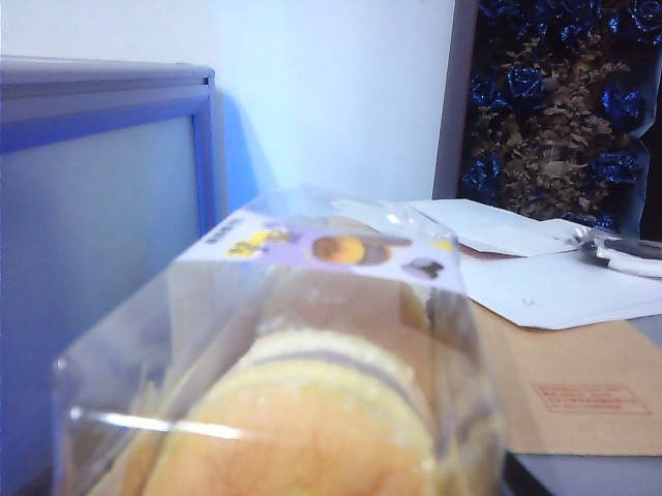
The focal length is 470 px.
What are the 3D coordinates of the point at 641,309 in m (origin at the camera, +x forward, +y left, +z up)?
(0.238, -0.152, -0.030)

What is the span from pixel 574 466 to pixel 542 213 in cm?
39.0

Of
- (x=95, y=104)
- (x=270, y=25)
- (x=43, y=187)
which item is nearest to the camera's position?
(x=43, y=187)

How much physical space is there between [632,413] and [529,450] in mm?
46

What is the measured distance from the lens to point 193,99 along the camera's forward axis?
20.70 inches

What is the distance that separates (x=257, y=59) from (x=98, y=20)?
0.688 feet

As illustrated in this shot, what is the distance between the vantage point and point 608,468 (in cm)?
13.8

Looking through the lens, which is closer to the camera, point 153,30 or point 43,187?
point 43,187

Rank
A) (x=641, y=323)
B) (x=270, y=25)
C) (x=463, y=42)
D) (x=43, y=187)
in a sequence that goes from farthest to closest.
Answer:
1. (x=270, y=25)
2. (x=463, y=42)
3. (x=43, y=187)
4. (x=641, y=323)

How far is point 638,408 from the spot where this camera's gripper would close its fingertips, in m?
0.133

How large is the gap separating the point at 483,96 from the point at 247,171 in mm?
327

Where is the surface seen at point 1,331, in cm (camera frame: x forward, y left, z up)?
(28.6, 20.6, -5.0)

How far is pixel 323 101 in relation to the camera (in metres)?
0.610

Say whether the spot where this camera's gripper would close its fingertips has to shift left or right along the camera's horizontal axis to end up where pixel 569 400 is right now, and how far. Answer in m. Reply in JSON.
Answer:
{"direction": "right", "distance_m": 0.090}

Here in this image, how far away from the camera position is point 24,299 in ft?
1.001

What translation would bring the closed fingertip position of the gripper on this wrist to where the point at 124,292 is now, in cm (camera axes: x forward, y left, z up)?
(33.6, 18.7, -0.2)

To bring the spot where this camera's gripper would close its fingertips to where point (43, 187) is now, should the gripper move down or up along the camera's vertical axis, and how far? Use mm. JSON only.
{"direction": "up", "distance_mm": 79}

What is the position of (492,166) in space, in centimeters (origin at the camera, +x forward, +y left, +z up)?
(48.9, -15.9, 8.6)

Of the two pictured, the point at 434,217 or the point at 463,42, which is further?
the point at 463,42

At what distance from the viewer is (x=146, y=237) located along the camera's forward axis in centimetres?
46.2

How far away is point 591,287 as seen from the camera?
25.8 cm

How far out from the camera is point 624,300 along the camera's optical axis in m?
0.247

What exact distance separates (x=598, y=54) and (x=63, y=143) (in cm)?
50.0

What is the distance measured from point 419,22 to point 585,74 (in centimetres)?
20.1

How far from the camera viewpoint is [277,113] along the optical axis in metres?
0.622

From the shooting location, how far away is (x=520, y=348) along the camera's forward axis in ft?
0.639

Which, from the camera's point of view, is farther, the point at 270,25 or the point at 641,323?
the point at 270,25
